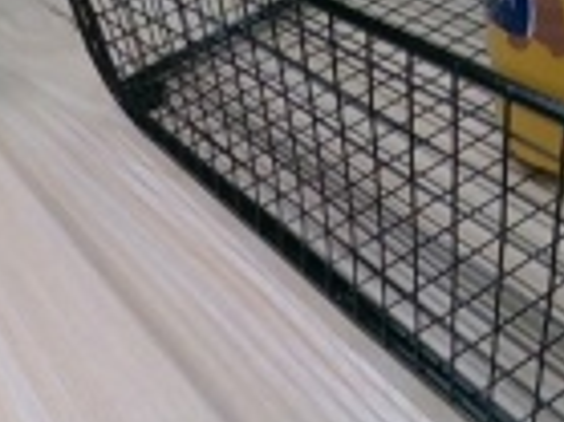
| pixel (330, 200) or pixel (144, 411) farther away | pixel (330, 200) |
| pixel (188, 282) camera depth | 0.294 meters |
| pixel (22, 387) depth (from camera) | 0.268 meters |
